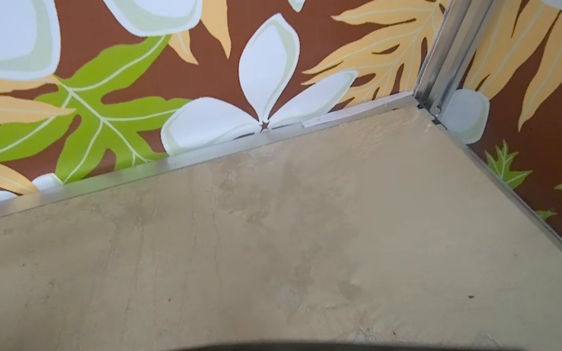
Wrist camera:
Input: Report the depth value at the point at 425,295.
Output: 10.5 in from the camera.
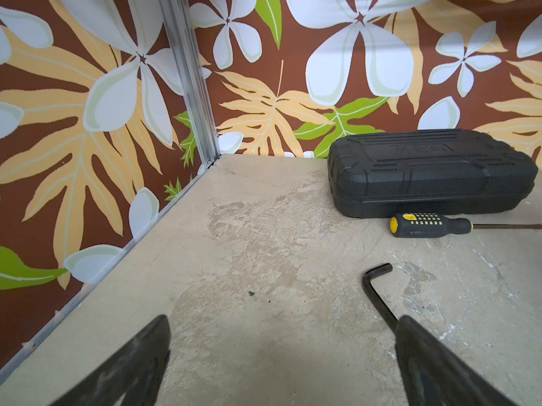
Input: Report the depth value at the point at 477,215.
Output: 11.4 in from the camera.
